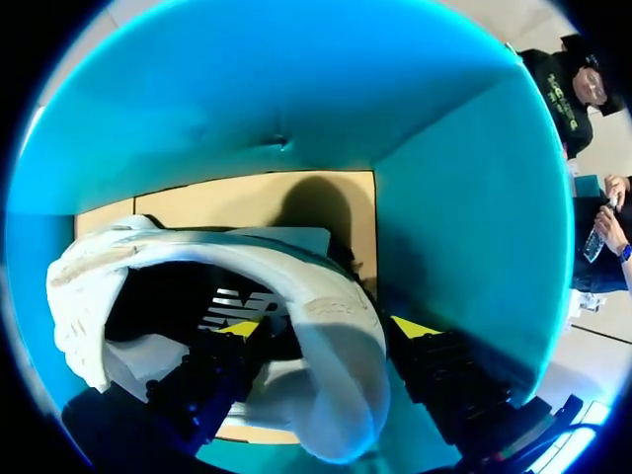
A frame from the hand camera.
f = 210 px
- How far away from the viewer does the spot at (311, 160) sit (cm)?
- 12.6 cm
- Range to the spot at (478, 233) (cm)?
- 6.2 cm
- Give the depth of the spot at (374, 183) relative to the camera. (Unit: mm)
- 155 mm
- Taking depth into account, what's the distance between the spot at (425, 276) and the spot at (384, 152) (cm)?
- 7.7 cm
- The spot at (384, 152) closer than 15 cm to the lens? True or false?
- true
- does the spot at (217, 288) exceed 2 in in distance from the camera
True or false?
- true
